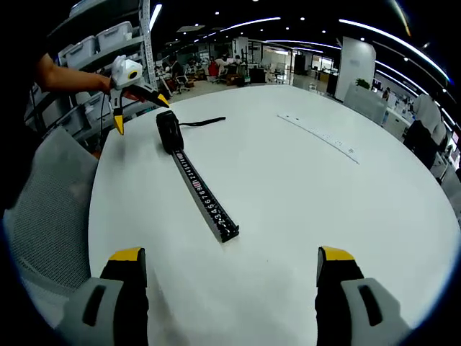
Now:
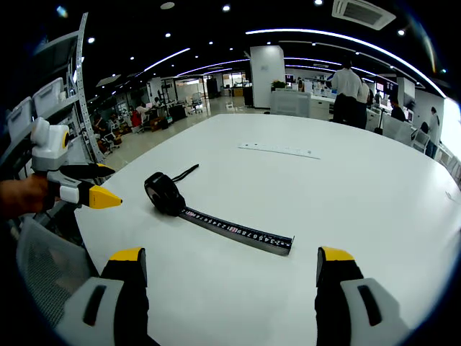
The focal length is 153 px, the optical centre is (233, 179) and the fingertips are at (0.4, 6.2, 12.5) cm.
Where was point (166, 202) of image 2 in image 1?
[166, 138]
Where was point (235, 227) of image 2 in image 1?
[200, 183]
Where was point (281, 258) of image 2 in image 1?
[216, 241]
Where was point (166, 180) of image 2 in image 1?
[170, 117]
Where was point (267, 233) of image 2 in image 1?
[219, 206]
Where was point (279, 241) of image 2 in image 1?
[224, 221]
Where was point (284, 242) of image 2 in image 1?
[227, 226]
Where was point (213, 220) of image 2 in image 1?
[190, 168]
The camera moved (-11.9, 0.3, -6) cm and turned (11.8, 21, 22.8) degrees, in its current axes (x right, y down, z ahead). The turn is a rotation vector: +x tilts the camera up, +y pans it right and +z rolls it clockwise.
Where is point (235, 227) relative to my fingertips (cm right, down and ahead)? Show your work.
In image 1: (200, 183)
Lens distortion: small
Without the rotation = (200, 183) rotated by (-11.8, -21, -22.8) degrees = (144, 246)
Disparity in x = 144 - 235 = -91 px
Pixels from centre = 144 - 233 = -89 px
Depth = (focal length * move right - pixels from centre * move ahead) / disparity = (153 * (-11.9) - (-89) * (-6)) / (-91) = (-1820.7 - 534) / (-91) = -2354.7 / (-91) = 25.9 cm
Right of the camera: about 0.4 cm
Down from the camera: about 8.4 cm
From the fingertips = (right, down, depth) - fingertips = (0.4, 8.4, 25.9) - (0.4, 6.2, 12.5) = (0.0, 2.2, 13.4) cm
Is that point where the fingertips would close? no
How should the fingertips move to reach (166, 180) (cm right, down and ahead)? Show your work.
In image 1: (170, 117)
Lens distortion: too large to triangulate
Depth: about 28.8 cm
Right of the camera: about -13.4 cm
Down from the camera: about 0.2 cm
From the fingertips = (right, down, depth) - fingertips = (-13.4, 0.2, 28.8) - (0.4, 6.2, 12.5) = (-13.8, -6.0, 16.3) cm
Is that point where the fingertips would close? no
